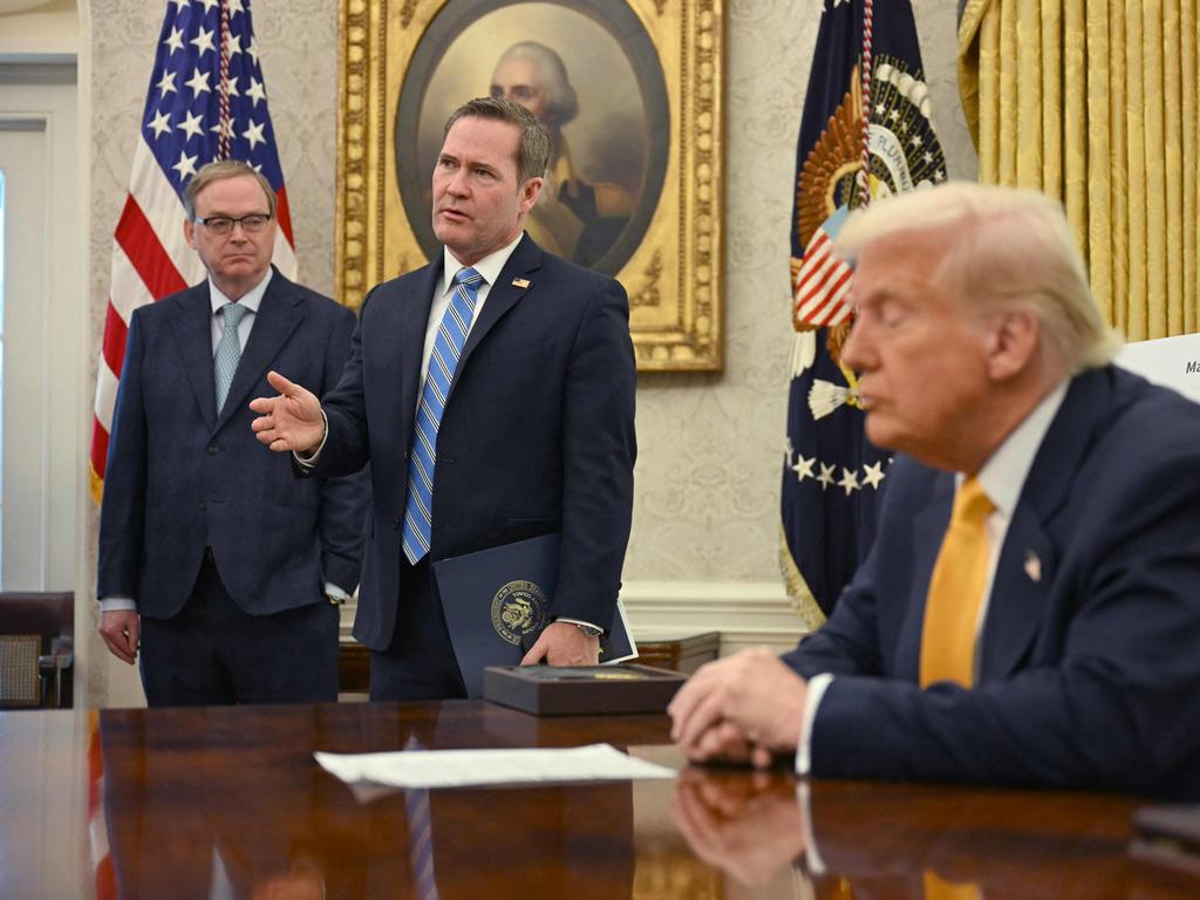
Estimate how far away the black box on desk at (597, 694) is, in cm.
220.1
